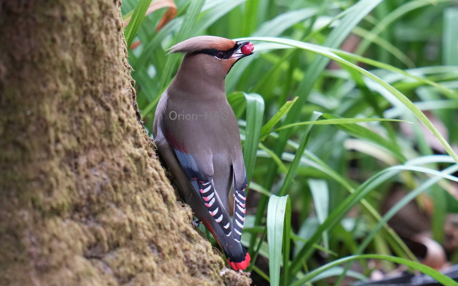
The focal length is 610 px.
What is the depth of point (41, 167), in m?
0.315
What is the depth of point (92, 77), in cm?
33.2
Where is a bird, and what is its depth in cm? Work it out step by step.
Position in the image: (205, 140)
Opposite edges: (193, 37), (235, 270)
Apparent span = sqrt((235 - 193)^2 + (270 - 37)^2) = 237 px
True span ≈ 16.0 cm
Depth = focal length * true span / apparent span = 610 * 16.0 / 237 = 41.2 cm
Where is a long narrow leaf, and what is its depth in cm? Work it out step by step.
Position in the image: (252, 130)
Opposite edges: (249, 181), (255, 93)
Apparent span = sqrt((255 - 249)^2 + (181 - 93)^2) = 88 px
True span ≈ 6.2 cm
Depth = focal length * true span / apparent span = 610 * 6.2 / 88 = 43.0 cm
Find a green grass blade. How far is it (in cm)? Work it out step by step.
Position in the image: (340, 122)
Opposite edges: (275, 130), (411, 122)
Apparent span = sqrt((411 - 275)^2 + (130 - 122)^2) = 136 px
True span ≈ 9.3 cm
Depth = focal length * true span / apparent span = 610 * 9.3 / 136 = 41.7 cm
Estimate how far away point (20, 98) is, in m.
0.308
